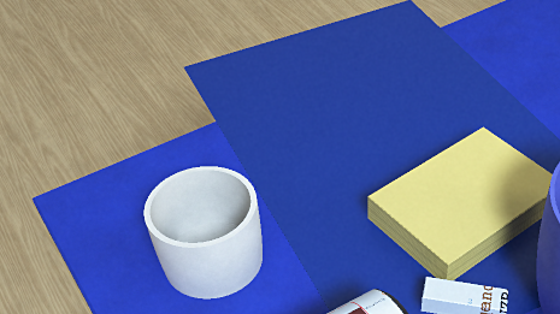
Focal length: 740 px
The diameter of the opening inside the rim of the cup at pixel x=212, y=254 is 0.078 meters.
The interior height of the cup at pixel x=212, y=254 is 0.061 meters.
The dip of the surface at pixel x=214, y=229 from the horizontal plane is 1 degree.
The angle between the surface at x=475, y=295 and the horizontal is 0 degrees.
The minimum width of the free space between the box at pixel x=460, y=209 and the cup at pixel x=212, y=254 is 0.095 meters.
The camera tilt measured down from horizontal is 42 degrees.
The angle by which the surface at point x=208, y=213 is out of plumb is 3 degrees.
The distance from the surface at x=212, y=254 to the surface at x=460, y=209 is 0.209 meters.
